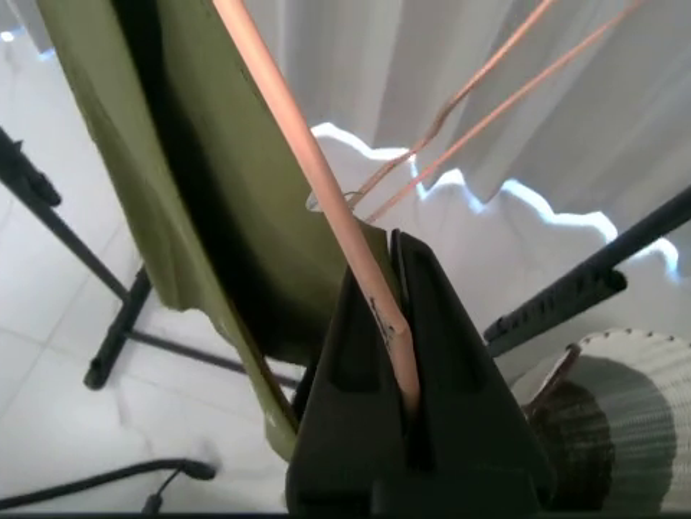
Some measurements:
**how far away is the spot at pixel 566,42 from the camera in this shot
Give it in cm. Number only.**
88.3

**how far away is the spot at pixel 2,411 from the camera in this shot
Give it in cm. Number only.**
100.1

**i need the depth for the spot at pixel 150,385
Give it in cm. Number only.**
105.8

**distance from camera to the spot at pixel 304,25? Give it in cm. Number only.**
106.0

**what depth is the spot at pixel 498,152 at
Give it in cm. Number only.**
116.7

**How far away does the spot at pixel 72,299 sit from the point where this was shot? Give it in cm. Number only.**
111.6

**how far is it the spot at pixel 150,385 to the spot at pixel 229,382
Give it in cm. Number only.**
17.6

